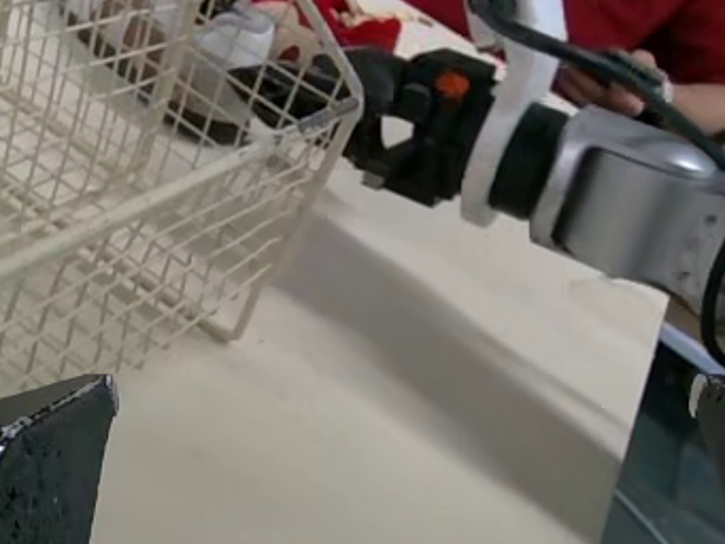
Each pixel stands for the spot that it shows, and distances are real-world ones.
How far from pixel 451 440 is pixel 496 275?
0.136m

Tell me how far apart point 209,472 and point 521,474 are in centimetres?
13.0

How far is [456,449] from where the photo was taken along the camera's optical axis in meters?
0.318

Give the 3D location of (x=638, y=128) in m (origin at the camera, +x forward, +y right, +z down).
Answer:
(0.332, 0.106, -0.055)

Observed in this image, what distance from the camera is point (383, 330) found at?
354mm

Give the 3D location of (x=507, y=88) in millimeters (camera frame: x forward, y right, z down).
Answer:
(339, 57, -72)

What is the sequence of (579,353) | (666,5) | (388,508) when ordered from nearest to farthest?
(388,508)
(579,353)
(666,5)

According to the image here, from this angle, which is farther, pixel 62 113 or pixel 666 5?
pixel 666 5

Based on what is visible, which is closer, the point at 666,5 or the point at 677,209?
the point at 677,209

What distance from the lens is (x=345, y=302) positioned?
356mm

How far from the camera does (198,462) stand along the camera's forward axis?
0.844 ft

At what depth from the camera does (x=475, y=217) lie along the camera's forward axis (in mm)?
361

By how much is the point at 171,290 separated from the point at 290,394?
0.189 feet

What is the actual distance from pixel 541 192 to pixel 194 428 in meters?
0.167

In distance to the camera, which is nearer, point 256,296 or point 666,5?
point 256,296

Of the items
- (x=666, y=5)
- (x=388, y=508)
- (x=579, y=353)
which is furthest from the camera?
(x=666, y=5)

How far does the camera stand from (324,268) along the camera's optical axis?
0.367 meters

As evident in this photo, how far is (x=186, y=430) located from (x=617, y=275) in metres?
0.180

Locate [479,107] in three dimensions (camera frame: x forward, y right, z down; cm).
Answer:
(34.3, 4.7, -6.5)

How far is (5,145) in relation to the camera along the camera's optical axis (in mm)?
315

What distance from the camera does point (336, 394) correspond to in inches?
12.28

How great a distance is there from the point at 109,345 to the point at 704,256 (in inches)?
8.52

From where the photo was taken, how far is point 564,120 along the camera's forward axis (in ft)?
1.115
